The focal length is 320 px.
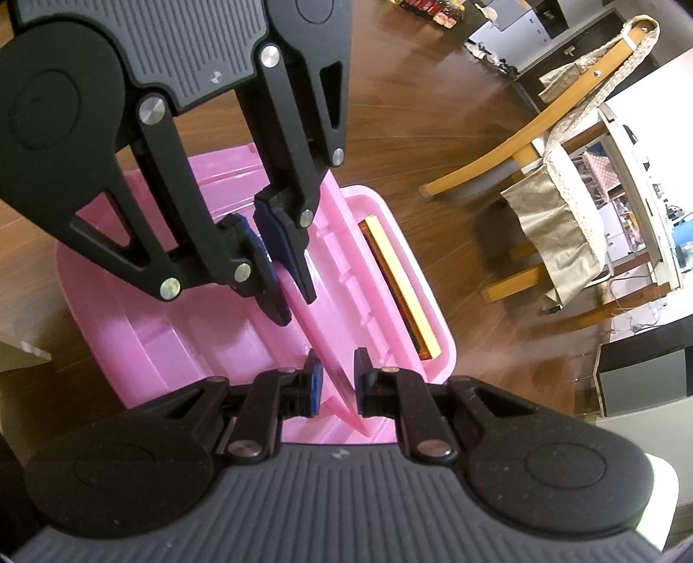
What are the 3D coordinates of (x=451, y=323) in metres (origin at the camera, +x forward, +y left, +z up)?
(0.849, -0.306, -0.125)

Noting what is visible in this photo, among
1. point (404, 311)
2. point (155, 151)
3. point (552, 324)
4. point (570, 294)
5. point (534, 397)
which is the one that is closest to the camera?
point (155, 151)

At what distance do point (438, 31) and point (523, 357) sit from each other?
2.830 m

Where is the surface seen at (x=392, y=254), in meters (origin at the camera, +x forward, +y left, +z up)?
(0.344, -0.056, 0.026)

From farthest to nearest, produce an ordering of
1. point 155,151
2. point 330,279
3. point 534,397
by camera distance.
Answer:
1. point 534,397
2. point 330,279
3. point 155,151

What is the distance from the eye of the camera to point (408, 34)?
1.645 metres

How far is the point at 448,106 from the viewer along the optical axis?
55.67 inches

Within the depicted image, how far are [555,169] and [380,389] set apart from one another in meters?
0.807

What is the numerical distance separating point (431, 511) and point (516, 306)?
1244 mm

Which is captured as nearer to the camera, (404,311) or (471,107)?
(404,311)

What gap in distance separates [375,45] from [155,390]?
1687 mm

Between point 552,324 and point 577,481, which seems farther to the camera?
point 552,324

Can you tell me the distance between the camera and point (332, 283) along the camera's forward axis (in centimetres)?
19.1

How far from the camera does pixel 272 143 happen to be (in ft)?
0.335

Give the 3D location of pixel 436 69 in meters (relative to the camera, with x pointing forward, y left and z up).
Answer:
(1.596, -0.581, 1.263)

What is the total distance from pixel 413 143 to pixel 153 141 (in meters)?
1.140

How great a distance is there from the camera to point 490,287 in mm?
934

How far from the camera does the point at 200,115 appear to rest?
2.079ft

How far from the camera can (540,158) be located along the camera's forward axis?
2.163 ft

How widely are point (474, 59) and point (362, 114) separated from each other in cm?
258.1

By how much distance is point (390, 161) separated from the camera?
94.3 cm

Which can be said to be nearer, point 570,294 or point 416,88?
point 570,294

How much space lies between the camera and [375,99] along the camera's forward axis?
1.045 meters
